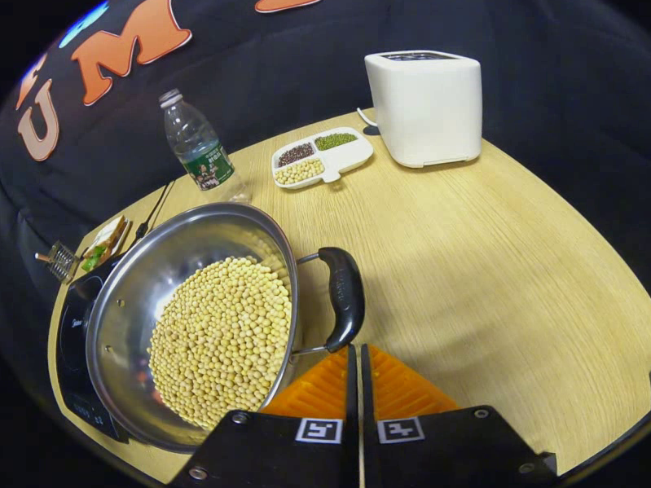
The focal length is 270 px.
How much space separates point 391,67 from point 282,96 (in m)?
0.447

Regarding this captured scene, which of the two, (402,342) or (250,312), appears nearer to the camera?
(402,342)

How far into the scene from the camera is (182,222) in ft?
0.864

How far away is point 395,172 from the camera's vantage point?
32.4 centimetres

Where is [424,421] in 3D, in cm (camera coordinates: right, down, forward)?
(2.9, 6.4, 6.0)

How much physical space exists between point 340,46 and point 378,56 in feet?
1.170

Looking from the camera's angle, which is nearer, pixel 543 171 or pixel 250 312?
pixel 250 312

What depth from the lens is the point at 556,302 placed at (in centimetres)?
14.2

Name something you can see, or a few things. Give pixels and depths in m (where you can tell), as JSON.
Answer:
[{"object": "counter", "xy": [498, 263], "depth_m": 0.188}, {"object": "cooktop", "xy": [75, 328]}]

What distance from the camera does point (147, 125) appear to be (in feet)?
1.688

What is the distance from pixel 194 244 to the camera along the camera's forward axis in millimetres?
278

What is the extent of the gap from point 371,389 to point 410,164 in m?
0.289

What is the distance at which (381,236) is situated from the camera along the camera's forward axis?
25.4cm

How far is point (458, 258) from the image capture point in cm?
20.7

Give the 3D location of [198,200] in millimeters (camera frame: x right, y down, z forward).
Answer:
(-245, -91, 453)

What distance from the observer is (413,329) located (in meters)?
0.180

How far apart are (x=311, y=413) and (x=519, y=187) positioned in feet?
1.026

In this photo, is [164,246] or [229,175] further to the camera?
[229,175]
